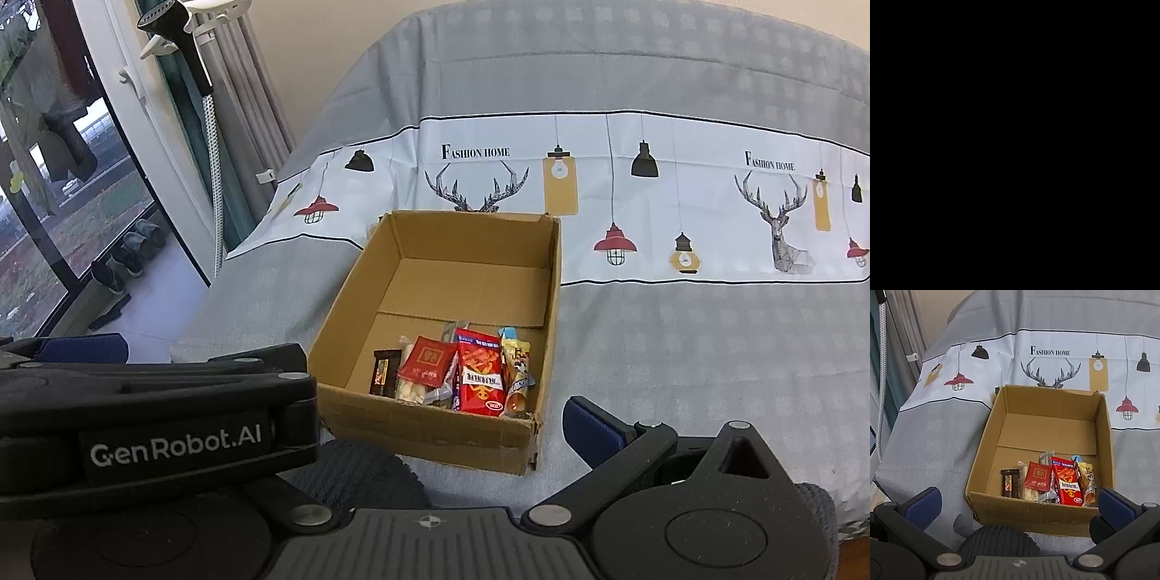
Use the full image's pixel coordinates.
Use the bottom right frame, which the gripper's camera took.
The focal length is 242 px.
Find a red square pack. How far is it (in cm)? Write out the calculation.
Pixel: (1038, 476)
Opposite edges: (1026, 474), (1051, 479)
Size in pixels = sqrt((1051 - 1026)^2 + (479 - 474)^2) = 25 px
Physical size ≈ 5.7 cm
Distance from the camera = focal length * physical size / size in pixels = 242 * 5.7 / 25 = 55.2 cm
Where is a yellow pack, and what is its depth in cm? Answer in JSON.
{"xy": [1088, 482], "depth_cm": 53.1}
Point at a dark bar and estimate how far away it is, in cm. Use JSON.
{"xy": [1010, 483], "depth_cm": 55.0}
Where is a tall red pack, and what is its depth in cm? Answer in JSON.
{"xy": [1067, 480], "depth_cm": 54.3}
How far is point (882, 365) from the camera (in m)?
0.77
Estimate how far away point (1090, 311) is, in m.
0.72
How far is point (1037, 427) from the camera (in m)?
0.69
